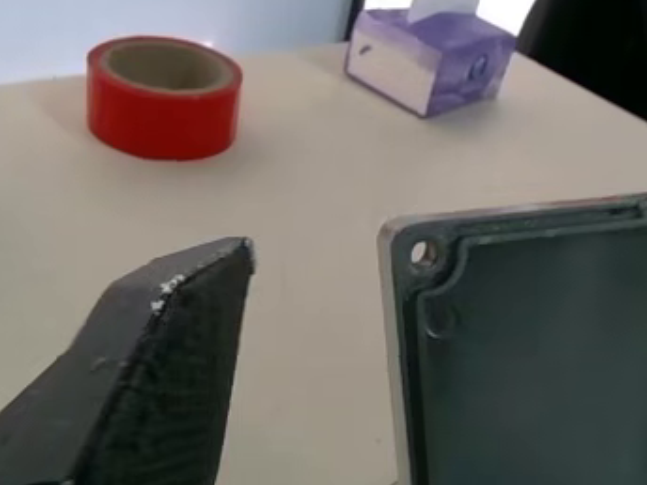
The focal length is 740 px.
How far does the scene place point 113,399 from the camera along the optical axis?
0.07m

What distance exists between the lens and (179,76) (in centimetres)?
53.6

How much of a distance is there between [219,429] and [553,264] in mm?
58

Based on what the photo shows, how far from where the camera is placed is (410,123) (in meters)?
0.62

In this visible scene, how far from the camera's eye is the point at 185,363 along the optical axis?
77mm

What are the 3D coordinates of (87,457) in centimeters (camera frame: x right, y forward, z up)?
(-1.8, 6.1, -1.7)

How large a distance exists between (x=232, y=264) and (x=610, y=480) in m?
0.07

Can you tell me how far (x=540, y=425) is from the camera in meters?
0.12

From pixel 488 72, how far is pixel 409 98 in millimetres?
91

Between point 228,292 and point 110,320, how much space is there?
19mm

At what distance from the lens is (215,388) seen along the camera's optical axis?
86 millimetres

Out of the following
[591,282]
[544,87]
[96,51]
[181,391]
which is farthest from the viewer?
[544,87]

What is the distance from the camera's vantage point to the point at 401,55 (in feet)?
2.05

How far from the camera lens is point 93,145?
0.50m

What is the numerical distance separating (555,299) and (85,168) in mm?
410

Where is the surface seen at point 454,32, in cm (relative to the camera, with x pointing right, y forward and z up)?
(11.4, 63.0, 18.4)

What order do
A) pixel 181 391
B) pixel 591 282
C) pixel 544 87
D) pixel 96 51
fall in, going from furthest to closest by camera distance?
pixel 544 87
pixel 96 51
pixel 591 282
pixel 181 391

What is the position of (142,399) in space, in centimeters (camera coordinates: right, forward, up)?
(-1.6, 6.8, -1.4)

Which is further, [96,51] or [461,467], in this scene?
[96,51]

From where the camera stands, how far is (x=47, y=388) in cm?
6.7

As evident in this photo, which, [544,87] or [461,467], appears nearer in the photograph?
[461,467]

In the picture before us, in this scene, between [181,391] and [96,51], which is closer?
[181,391]

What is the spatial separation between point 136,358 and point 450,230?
0.06 meters
